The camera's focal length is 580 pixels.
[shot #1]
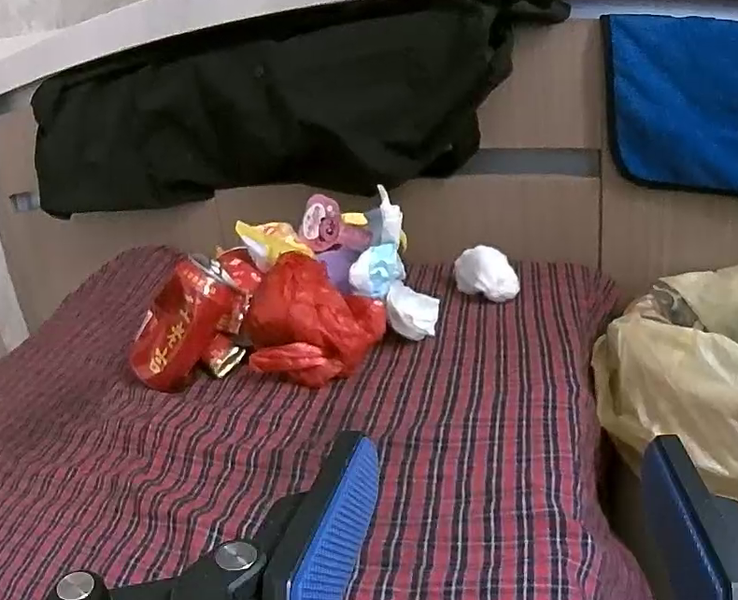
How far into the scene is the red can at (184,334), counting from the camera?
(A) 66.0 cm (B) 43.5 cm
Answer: B
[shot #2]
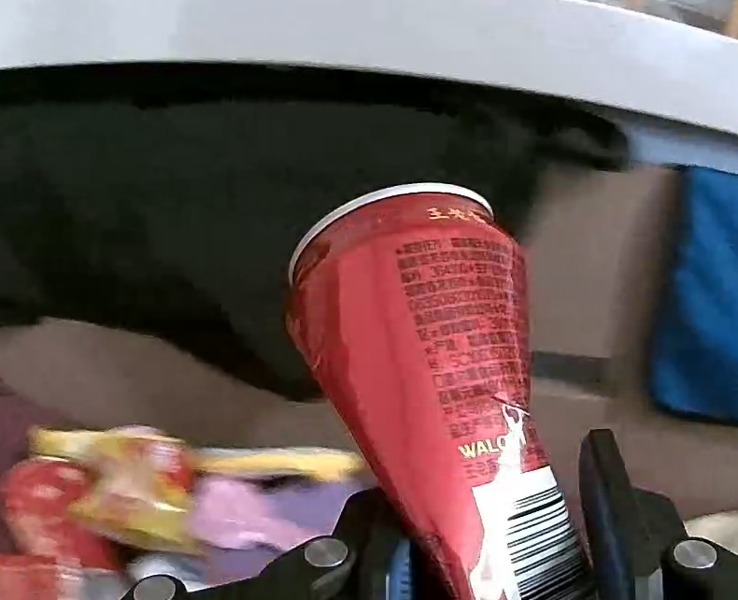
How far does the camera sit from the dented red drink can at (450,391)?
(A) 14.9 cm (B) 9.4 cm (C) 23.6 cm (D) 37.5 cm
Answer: B
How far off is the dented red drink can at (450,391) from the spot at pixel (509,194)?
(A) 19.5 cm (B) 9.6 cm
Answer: A
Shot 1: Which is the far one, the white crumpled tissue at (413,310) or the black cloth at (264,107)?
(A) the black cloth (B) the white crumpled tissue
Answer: A
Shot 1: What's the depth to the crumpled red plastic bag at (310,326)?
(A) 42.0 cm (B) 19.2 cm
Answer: A
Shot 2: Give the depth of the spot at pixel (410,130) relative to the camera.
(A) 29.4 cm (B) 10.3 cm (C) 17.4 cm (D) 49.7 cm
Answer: A
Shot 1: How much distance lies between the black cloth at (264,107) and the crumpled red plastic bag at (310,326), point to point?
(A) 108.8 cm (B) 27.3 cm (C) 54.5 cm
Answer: B
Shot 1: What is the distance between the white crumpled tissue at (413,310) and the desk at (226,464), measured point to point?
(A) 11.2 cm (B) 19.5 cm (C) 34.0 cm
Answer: B
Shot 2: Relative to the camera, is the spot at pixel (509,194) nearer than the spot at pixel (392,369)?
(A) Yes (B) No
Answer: B
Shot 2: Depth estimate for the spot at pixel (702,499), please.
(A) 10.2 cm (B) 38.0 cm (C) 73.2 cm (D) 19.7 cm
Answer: B
